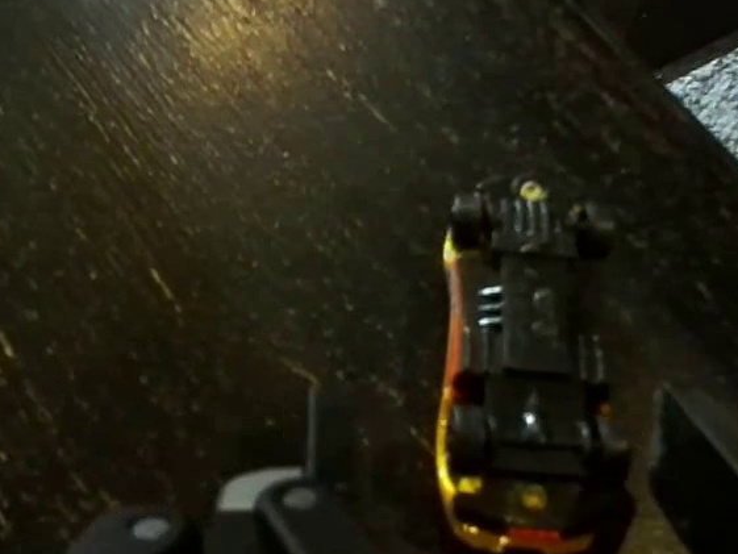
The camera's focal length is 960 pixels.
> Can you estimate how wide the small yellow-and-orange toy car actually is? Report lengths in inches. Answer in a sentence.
The width across the small yellow-and-orange toy car works out to 1.1 inches.
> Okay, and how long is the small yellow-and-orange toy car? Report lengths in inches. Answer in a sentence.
End to end, the small yellow-and-orange toy car spans about 2.8 inches.
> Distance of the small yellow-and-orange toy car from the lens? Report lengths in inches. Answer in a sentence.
The z-distance from the camera to the small yellow-and-orange toy car is 6.5 inches.
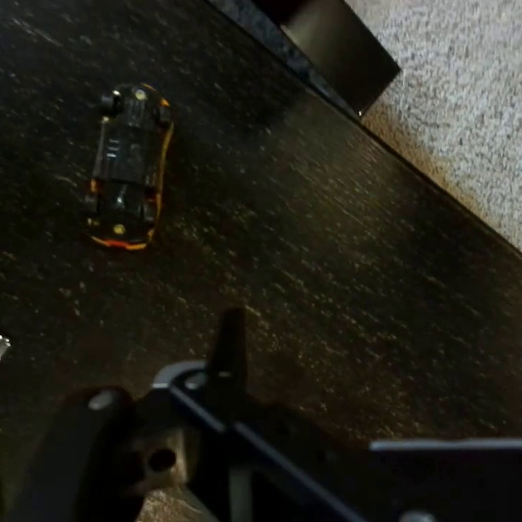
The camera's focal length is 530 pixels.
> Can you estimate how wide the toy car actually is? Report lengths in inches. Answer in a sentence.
The width across the toy car works out to 1.2 inches.
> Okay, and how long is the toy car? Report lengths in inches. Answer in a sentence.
End to end, the toy car spans about 2.9 inches.
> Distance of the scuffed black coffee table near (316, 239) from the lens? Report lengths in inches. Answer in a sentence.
The z-distance from the camera to the scuffed black coffee table is 10.7 inches.
